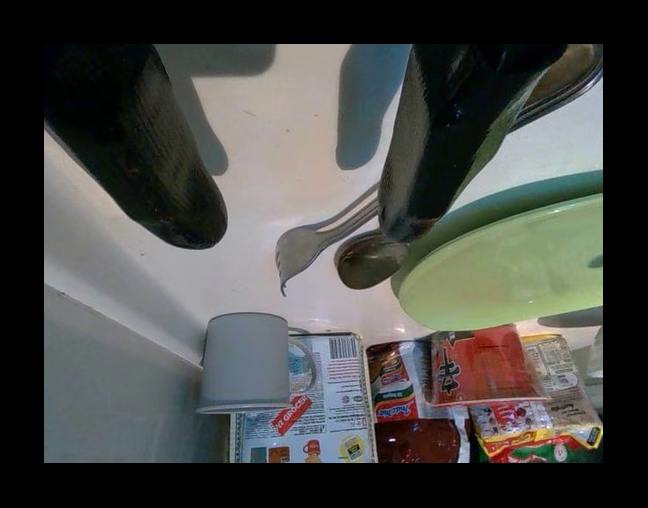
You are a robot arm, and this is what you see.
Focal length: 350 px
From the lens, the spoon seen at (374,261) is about 8.3 inches away.
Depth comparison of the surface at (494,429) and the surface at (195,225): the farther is the surface at (494,429).
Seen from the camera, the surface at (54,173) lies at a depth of 5.3 inches.
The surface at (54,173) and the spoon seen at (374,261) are 6.3 inches apart.
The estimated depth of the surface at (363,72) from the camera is 4.2 inches.
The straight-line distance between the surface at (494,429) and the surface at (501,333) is 6.0 inches.
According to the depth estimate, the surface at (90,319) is 7.2 inches from the camera.
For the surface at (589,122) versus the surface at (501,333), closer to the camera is the surface at (589,122).
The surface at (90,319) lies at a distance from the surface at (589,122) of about 9.5 inches.
